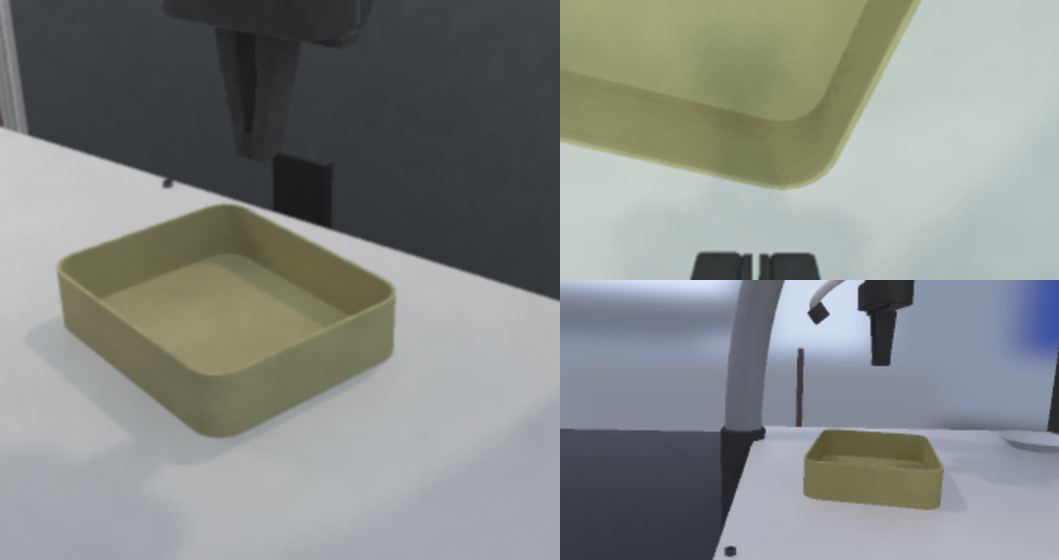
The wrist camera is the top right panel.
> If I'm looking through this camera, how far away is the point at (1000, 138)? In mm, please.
294 millimetres
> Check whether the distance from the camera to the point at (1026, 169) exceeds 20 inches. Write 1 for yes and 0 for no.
0
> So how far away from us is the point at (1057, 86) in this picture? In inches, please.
10.8 inches
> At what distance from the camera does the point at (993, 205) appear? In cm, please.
32.7 centimetres
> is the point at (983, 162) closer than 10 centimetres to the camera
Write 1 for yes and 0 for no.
0
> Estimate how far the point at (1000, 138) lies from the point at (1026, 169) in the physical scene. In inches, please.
1.1 inches
